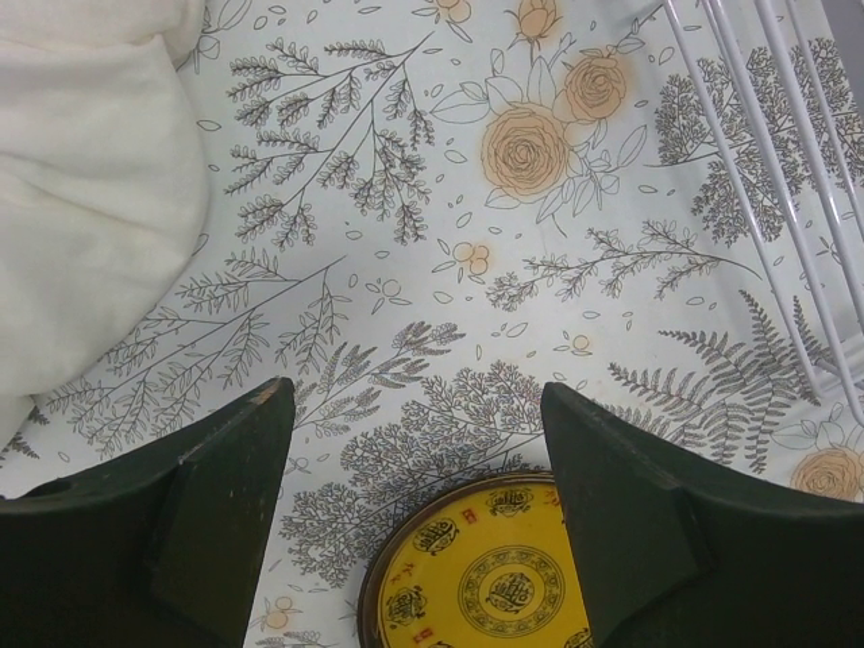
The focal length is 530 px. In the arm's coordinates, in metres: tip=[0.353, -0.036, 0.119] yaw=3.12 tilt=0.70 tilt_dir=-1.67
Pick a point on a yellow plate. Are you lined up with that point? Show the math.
Yellow plate: at (478, 573)
Spot straight below the gripper: (405, 328)
Error right in the picture ≈ 0.037 m
Error up in the picture ≈ -0.124 m
Picture right, in the arm's axes = (cos(yaw), sin(yaw)) = (cos(3.12), sin(3.12)) = (-1.000, 0.022)
Picture up, in the arm's axes = (-sin(yaw), cos(yaw)) = (-0.022, -1.000)
Move = error right * picture right + error up * picture up = 0.037 * (-1.000, 0.022) + (-0.124) * (-0.022, -1.000) = (-0.034, 0.125) m
Goal = tip + move = (0.353, -0.036) + (-0.034, 0.125) = (0.319, 0.089) m
Length of the move = sqrt((-0.034)^2 + 0.125^2) = 0.130 m
Lined up (within 0.02 m)? 0.130 >= 0.02, so no
